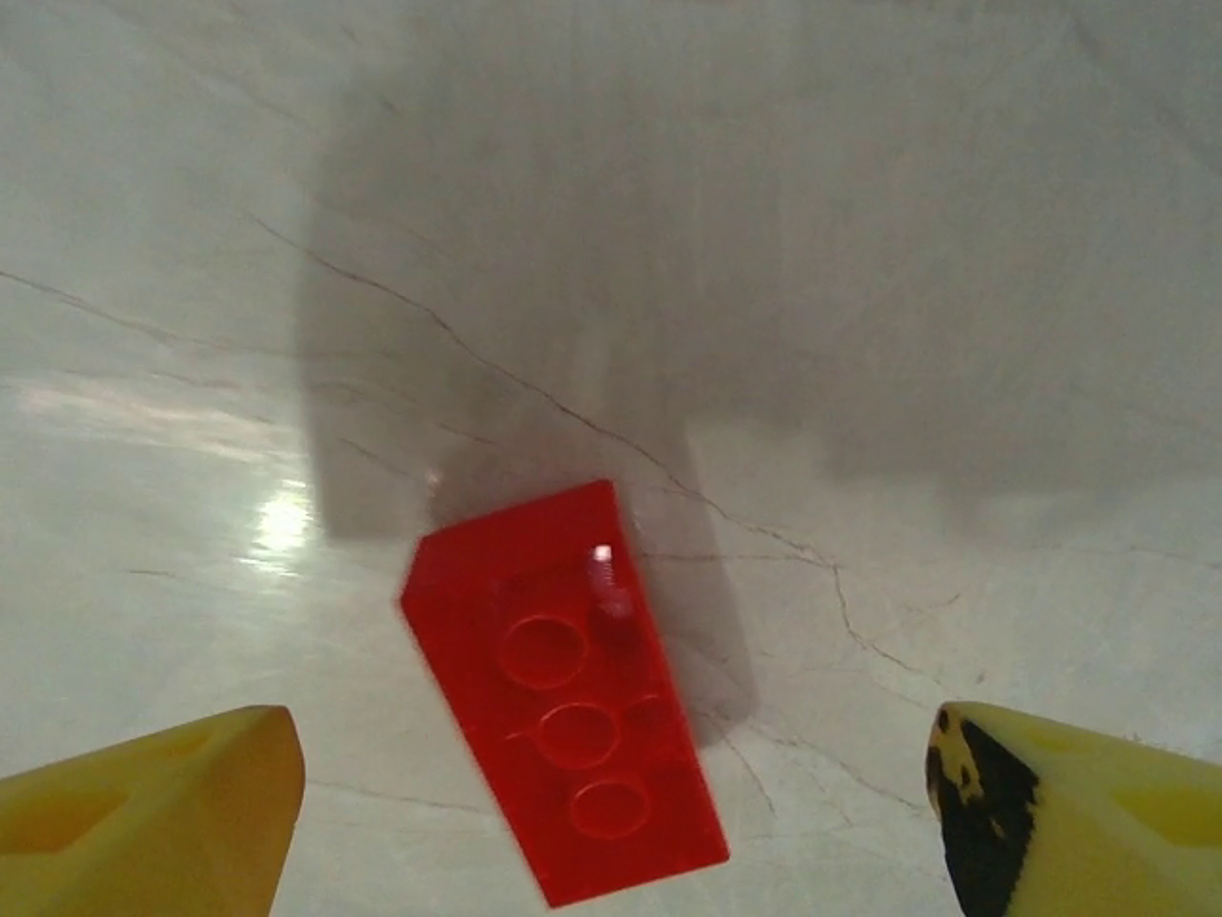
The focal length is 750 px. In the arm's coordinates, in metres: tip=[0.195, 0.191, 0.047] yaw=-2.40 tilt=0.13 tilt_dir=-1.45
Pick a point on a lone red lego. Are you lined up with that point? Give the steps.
Lone red lego: pixel (564, 688)
Where the gripper would land: (604, 667)
Error right in the image ~ -0.006 m
Error up in the image ~ -0.003 m
Image right, in the arm's axes = (cos(yaw), sin(yaw)) = (cos(-2.40), sin(-2.40)) = (-0.737, -0.675)
Image up, in the arm's axes = (-sin(yaw), cos(yaw)) = (0.675, -0.737)
Move = error right * image right + error up * image up = -0.006 * (-0.737, -0.675) + (-0.003) * (0.675, -0.737) = (0.002, 0.006) m
New position = tip + move = (0.195, 0.191) + (0.002, 0.006) = (0.197, 0.197) m
Length of the move = sqrt(0.002**2 + 0.006**2) = 0.006 m
Lined up (within 0.02 m)? 0.006 < 0.02, so yes
